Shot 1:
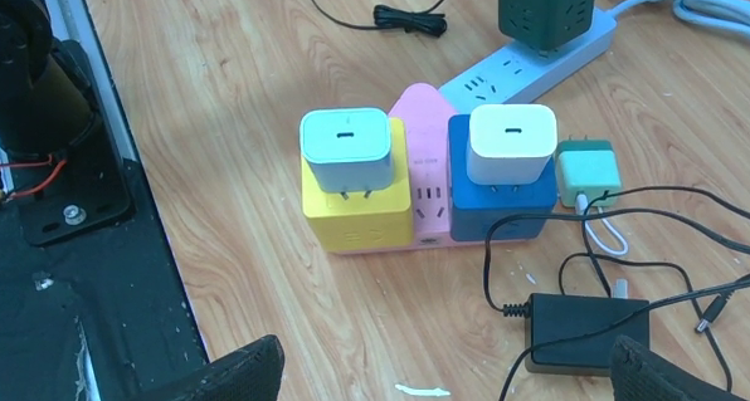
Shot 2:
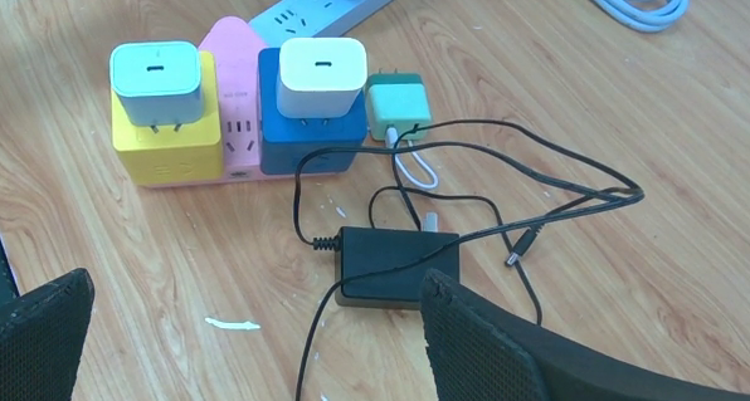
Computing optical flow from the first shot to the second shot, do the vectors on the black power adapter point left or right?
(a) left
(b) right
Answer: a
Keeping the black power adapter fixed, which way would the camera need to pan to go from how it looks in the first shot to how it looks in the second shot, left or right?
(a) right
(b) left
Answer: a
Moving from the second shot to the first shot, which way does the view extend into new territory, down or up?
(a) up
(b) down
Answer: a
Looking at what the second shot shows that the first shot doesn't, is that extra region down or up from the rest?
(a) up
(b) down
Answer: b
